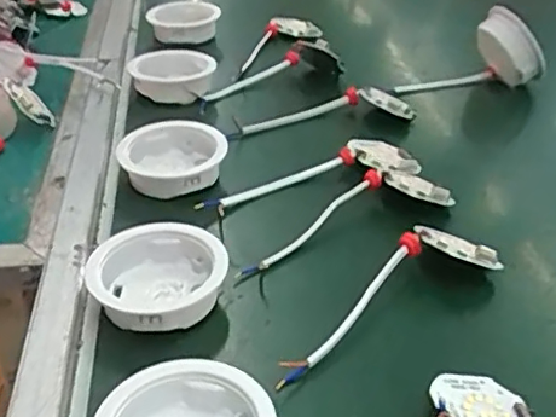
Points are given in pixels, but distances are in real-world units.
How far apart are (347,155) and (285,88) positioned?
0.149 m

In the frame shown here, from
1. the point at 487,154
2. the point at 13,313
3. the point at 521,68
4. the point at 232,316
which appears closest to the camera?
the point at 232,316

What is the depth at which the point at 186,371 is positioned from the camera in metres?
0.306

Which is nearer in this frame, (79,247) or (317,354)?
(317,354)

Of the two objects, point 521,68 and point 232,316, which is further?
point 521,68

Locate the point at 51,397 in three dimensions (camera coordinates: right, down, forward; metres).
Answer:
(-0.101, 0.084, 0.309)

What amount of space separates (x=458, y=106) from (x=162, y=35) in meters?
0.326

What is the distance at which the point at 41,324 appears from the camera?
34.4cm

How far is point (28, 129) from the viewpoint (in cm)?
53.7

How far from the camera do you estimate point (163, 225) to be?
15.43 inches

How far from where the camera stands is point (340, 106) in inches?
23.20

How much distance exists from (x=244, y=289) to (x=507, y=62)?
1.314ft

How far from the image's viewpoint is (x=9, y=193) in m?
0.484

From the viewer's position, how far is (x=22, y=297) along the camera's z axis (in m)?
0.454

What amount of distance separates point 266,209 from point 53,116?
0.207m

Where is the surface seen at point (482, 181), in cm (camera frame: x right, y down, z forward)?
(27.0, -3.5, 92.5)

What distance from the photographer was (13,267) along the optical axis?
0.416 m

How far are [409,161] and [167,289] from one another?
21.6 centimetres

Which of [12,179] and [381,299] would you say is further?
[12,179]

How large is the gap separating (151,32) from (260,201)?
0.275 metres

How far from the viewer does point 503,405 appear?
0.325 meters

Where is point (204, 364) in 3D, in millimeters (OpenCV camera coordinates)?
(-32, 68, 307)

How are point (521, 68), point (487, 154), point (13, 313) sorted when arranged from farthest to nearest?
1. point (487, 154)
2. point (521, 68)
3. point (13, 313)
